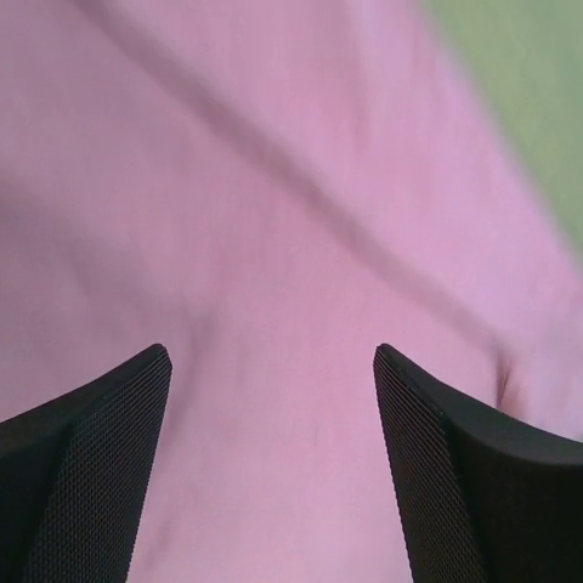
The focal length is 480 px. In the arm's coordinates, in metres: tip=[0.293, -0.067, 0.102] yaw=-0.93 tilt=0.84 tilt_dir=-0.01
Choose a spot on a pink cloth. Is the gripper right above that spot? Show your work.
Pink cloth: at (270, 188)
Where the gripper would land: (161, 289)
Offset right in the image ≈ 0.061 m
Offset up in the image ≈ 0.047 m
Image right, in the arm's axes = (cos(yaw), sin(yaw)) = (cos(-0.93), sin(-0.93)) = (0.598, -0.802)
Image up, in the arm's axes = (-sin(yaw), cos(yaw)) = (0.802, 0.598)
Move = offset right × image right + offset up × image up = 0.061 × (0.598, -0.802) + 0.047 × (0.802, 0.598) = (0.074, -0.021) m
Goal = tip + move = (0.293, -0.067) + (0.074, -0.021) = (0.367, -0.088) m
Distance to move = √(0.074² + (-0.021)²) = 0.077 m
Lined up (within 0.02 m)? 0.077 ≥ 0.02, so no
